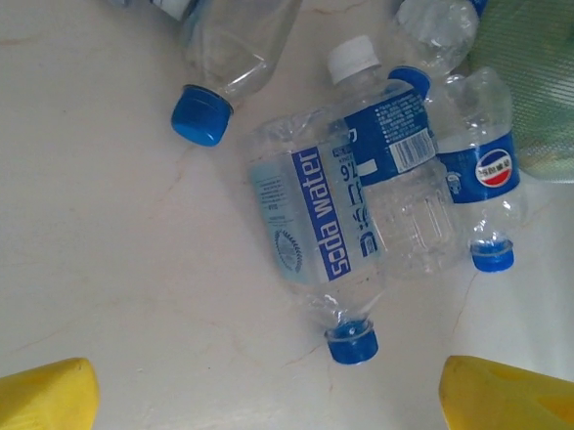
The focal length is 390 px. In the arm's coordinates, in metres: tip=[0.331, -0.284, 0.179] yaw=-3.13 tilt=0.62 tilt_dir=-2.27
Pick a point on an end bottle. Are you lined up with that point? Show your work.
End bottle: at (484, 171)
Going straight down, the gripper lands at: (161, 293)
Gap right in the picture ≈ 0.216 m
Gap up in the picture ≈ 0.079 m
Picture right, in the arm's axes = (cos(yaw), sin(yaw)) = (cos(-3.13), sin(-3.13)) = (-1.000, -0.012)
Picture up, in the arm's axes = (-sin(yaw), cos(yaw)) = (0.012, -1.000)
Move = gap right × picture right + gap up × picture up = 0.216 × (-1.000, -0.012) + 0.079 × (0.012, -1.000) = (-0.215, -0.082) m
Target = tip + move = (0.331, -0.284) + (-0.215, -0.082) = (0.116, -0.366) m
Length of the move = √((-0.215)² + (-0.082)²) = 0.230 m
Lined up (within 0.02 m)? 0.230 ≥ 0.02, so no
